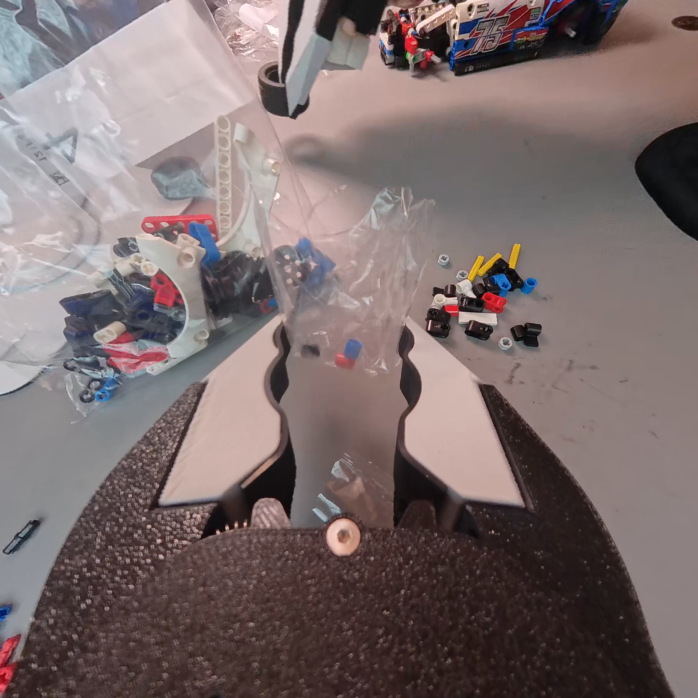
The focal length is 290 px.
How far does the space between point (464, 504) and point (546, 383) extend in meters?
0.145

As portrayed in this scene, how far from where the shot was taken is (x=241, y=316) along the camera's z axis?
0.657 ft

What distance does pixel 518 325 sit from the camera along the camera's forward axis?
184 mm

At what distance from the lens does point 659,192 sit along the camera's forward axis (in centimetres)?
22.1

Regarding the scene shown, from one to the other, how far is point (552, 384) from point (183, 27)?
256 mm

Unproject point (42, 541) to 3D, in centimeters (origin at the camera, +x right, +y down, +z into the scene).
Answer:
(-16.4, 10.3, 15.7)

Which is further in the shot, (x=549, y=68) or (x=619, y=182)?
(x=549, y=68)

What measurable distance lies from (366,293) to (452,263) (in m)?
0.124

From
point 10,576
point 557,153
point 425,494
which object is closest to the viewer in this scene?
point 425,494

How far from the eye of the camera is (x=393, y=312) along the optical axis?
0.125m

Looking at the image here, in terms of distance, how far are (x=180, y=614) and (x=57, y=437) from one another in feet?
0.685

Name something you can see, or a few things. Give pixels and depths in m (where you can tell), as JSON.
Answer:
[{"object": "small crumpled clear bag", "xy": [351, 272]}, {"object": "built toy race car", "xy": [498, 34], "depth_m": 0.308}, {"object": "tyre", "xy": [270, 87], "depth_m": 0.244}]

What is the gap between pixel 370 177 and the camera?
0.867 feet

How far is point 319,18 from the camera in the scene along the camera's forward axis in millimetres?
196

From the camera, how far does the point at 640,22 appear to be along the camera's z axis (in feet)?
1.125

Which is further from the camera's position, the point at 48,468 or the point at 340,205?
the point at 340,205

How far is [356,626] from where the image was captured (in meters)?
0.042

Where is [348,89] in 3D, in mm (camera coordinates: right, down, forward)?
(0, -293, 330)
